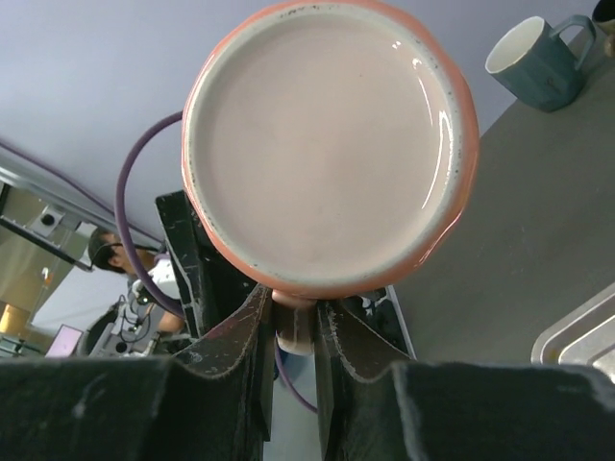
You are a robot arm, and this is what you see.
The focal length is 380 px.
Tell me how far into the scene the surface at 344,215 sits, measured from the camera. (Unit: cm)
9.4
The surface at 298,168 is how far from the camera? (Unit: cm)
9.3
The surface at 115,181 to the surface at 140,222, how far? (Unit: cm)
10.2
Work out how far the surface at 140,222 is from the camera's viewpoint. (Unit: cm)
80.5
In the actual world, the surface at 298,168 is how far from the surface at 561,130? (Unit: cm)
55.4
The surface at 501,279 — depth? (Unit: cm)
47.5
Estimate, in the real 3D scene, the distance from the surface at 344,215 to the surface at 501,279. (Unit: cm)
45.3
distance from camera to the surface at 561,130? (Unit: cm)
50.6
